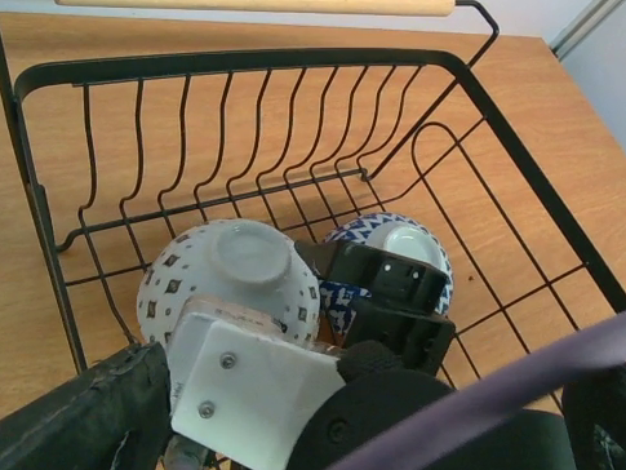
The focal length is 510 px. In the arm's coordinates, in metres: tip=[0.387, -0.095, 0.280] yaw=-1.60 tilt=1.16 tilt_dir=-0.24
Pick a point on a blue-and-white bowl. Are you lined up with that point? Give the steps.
Blue-and-white bowl: pixel (396, 234)
Where the gripper would land, going straight down: (262, 440)
Error right in the image ≈ 0.116 m
Error up in the image ≈ 0.176 m
Image right, in the arm's axes = (cos(yaw), sin(yaw)) = (cos(-1.60), sin(-1.60)) = (-0.029, -1.000)
Image up, in the arm's axes = (-sin(yaw), cos(yaw)) = (1.000, -0.029)
Move = error right × image right + error up × image up = 0.116 × (-0.029, -1.000) + 0.176 × (1.000, -0.029) = (0.173, -0.121) m
Goal = tip + move = (0.387, -0.095) + (0.173, -0.121) = (0.560, -0.216) m
Distance to move = √(0.173² + (-0.121)²) = 0.211 m
Lined up (within 0.02 m)? 0.211 ≥ 0.02, so no
